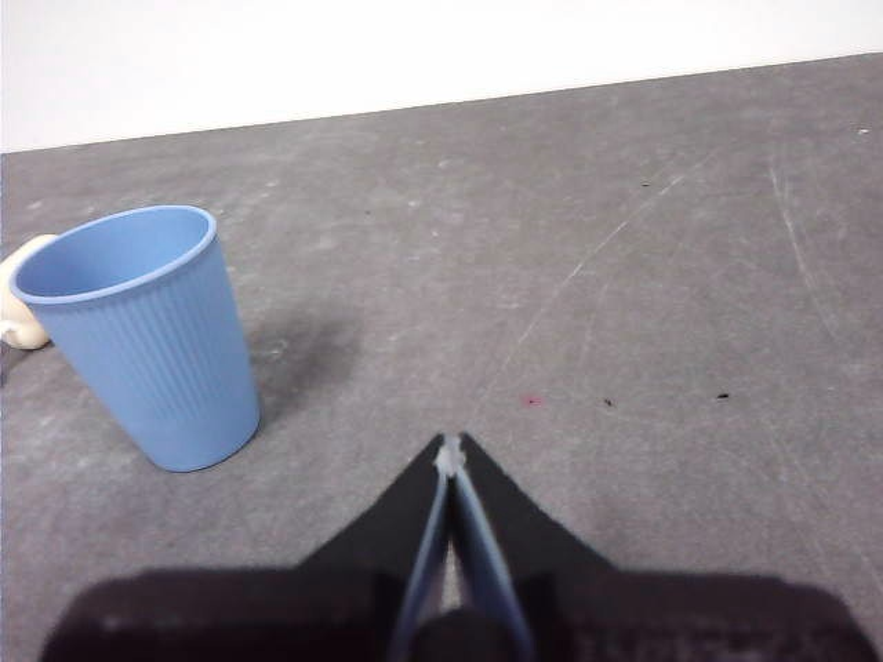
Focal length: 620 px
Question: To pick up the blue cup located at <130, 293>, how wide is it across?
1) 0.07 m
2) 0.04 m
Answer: 1

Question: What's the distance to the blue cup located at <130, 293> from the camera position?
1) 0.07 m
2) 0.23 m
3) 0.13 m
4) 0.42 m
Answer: 2

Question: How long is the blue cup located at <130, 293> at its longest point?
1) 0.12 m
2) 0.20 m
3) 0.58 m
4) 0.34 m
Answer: 1

